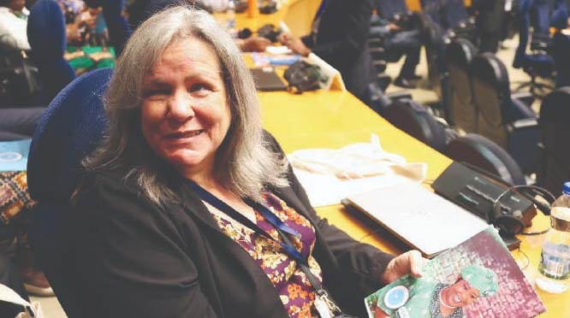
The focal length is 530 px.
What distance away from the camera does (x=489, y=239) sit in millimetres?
1169

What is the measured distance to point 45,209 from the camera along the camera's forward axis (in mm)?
1083

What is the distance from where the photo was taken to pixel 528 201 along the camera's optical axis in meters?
1.45

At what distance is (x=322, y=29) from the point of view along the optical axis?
3.30 m

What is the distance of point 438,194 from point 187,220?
918 mm

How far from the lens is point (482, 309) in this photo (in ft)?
3.61

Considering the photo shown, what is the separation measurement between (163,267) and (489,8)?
21.5 feet

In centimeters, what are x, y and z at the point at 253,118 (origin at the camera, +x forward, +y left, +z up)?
(125, 7, 10)

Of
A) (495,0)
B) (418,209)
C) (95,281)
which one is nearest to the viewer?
(95,281)

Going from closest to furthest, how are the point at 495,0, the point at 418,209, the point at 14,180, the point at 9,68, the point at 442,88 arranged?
1. the point at 418,209
2. the point at 14,180
3. the point at 9,68
4. the point at 442,88
5. the point at 495,0

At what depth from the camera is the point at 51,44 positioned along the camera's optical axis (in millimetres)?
2494

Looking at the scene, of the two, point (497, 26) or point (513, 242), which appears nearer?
point (513, 242)

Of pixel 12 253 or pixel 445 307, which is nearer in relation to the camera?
pixel 445 307

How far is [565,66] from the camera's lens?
440cm

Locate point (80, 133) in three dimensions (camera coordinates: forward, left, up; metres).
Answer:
(1.11, 0.43, 0.05)

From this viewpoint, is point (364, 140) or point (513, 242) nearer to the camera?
point (513, 242)

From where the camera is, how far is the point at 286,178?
1451 millimetres

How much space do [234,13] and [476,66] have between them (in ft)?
9.97

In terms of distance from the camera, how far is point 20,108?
285cm

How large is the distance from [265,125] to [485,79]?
1418mm

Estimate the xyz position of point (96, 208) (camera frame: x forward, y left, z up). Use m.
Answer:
(0.98, 0.35, -0.09)

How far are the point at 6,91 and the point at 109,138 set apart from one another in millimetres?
2435

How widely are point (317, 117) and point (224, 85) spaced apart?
1346 millimetres
